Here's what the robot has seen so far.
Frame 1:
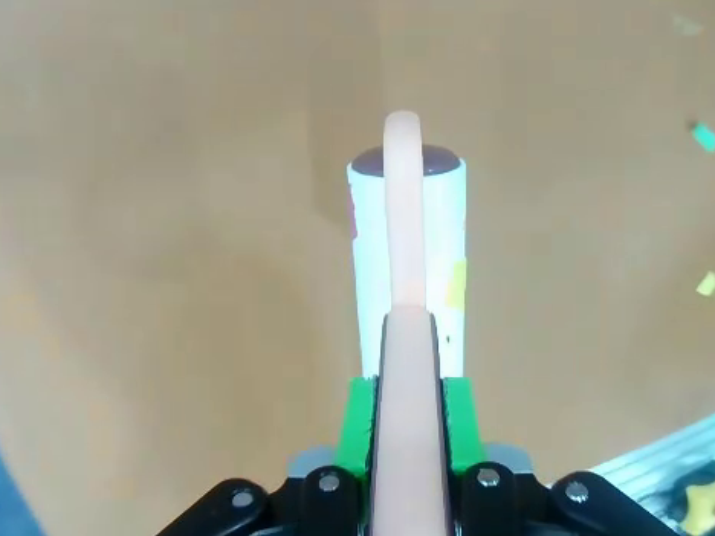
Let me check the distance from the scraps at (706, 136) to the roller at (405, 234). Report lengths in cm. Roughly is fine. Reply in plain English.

Close to 36cm.

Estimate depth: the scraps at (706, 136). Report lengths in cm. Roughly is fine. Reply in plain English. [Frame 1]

37cm or so.

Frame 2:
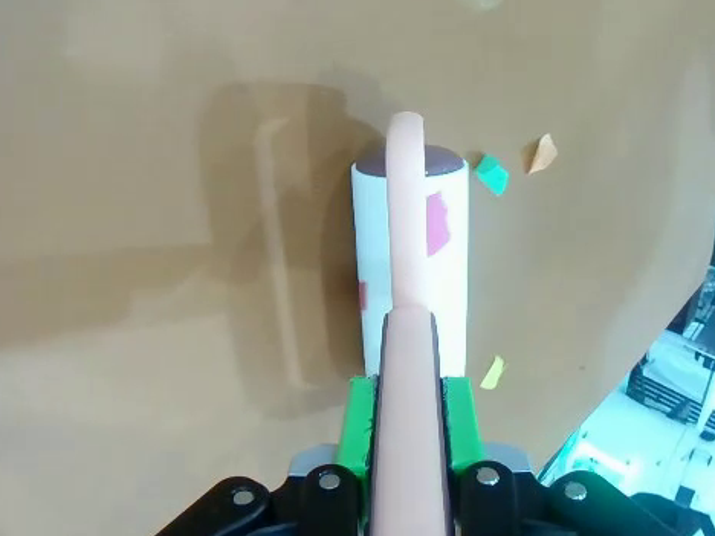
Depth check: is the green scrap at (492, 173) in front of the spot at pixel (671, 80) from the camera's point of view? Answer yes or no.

yes

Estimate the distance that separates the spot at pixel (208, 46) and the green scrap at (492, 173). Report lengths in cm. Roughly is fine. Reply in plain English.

That's roughly 16cm.

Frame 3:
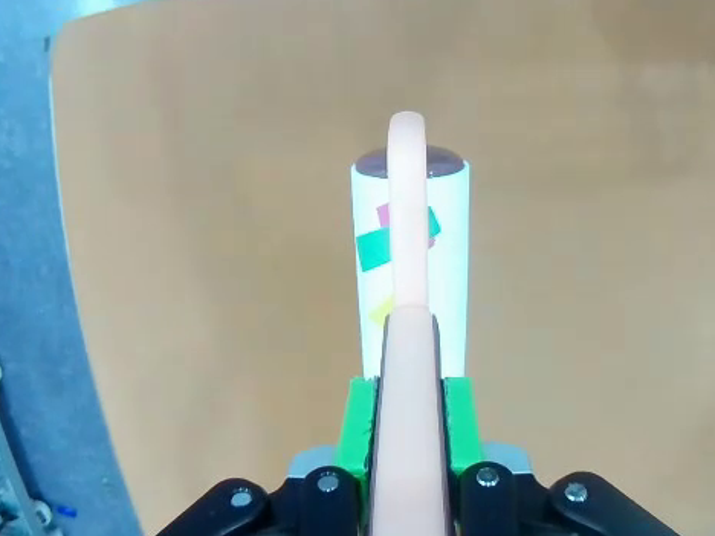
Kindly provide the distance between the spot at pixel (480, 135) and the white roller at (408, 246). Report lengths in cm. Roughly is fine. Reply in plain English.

Just about 28cm.

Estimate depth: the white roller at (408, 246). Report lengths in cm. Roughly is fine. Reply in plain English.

The camera is 15cm from the white roller at (408, 246).

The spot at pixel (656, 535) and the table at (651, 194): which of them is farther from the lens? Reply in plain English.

I'd go with the table at (651, 194).

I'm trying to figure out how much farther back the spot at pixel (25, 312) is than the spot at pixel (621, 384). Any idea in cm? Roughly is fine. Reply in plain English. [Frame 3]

I'd say 87cm.

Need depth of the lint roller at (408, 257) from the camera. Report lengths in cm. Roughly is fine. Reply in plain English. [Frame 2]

Approximately 15cm.

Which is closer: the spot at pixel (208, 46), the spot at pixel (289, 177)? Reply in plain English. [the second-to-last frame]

The spot at pixel (208, 46), it seems.

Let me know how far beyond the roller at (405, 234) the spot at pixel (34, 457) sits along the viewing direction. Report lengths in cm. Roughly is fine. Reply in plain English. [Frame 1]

Estimated 20cm.

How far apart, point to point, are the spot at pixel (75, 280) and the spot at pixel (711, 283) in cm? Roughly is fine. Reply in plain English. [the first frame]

I'd say 50cm.

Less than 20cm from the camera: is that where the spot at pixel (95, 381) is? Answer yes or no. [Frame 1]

no

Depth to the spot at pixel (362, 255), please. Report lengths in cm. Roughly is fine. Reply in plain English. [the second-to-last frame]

Its depth is about 19cm.

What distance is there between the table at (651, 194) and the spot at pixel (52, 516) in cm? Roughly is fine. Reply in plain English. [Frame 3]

It comes to 183cm.

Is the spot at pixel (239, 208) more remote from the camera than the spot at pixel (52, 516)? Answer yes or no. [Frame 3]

no

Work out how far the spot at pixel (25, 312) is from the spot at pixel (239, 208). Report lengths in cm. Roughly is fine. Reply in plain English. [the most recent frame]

About 122cm apart.

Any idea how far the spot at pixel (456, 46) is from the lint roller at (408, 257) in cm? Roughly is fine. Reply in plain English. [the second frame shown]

That's roughly 13cm.

